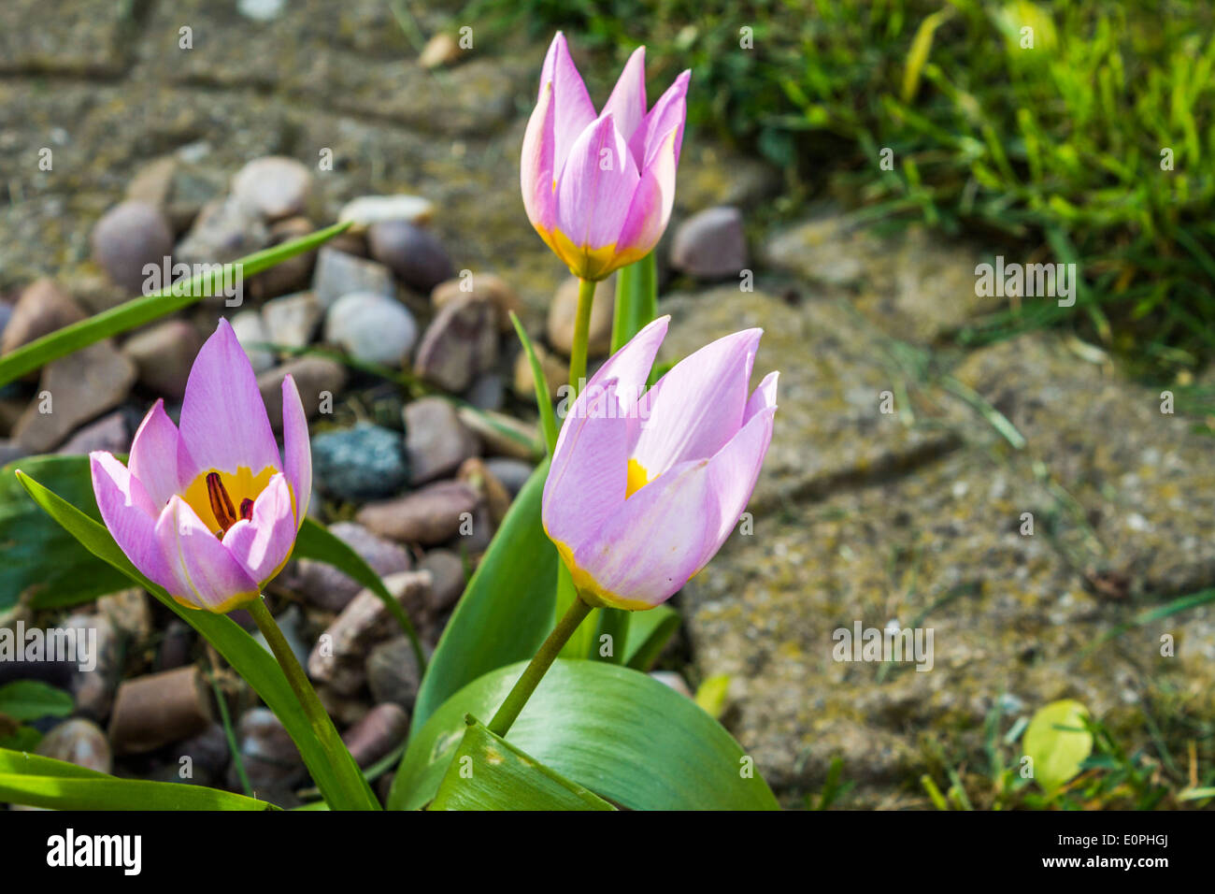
From the lens, the surface at <534, 606> is about 0.49 metres away.
The yellow flower center at <226, 496> is at a depth of 0.37 metres.
Measured from the camera, the tulip petal at <586, 468> is 0.34 metres away.
The green leaf at <596, 742> and the tulip petal at <586, 468> are 0.10 metres apart.
